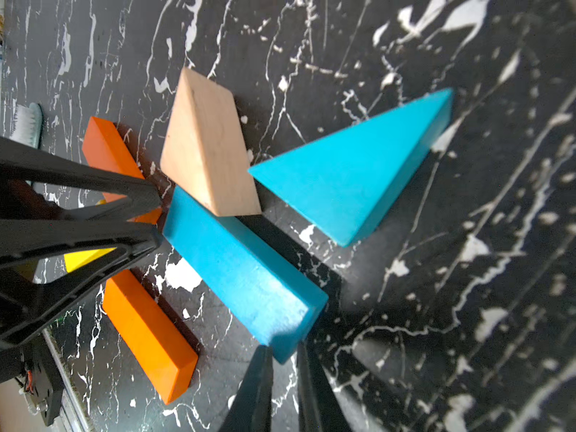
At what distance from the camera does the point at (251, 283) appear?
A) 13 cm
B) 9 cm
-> B)
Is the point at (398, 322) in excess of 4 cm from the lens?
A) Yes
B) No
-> A)
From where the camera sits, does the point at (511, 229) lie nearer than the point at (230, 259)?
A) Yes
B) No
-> A)
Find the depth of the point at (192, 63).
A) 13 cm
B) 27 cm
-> A)
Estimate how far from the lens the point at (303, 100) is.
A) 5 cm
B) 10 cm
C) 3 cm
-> B)
